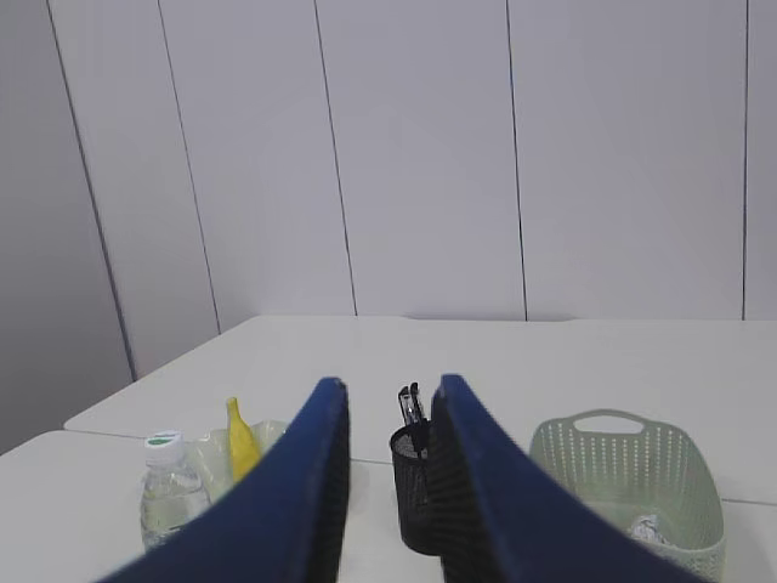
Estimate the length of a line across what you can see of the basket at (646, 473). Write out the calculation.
Physical size ≈ 19.5 cm
Edges: (557, 419), (723, 526)
Size in pixels = √((723 - 557)² + (526 - 419)²) = 197 px
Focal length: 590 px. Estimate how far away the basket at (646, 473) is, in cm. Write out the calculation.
Depth = focal length · physical size / size in pixels = 590 · 19.5 / 197 = 58.4 cm
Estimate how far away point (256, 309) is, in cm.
158.4
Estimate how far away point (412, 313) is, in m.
1.403
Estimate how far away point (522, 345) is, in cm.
113.3
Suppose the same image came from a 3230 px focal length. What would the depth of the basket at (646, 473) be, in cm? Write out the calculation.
Depth = focal length · physical size / size in pixels = 3230 · 19.5 / 197 = 319.7 cm
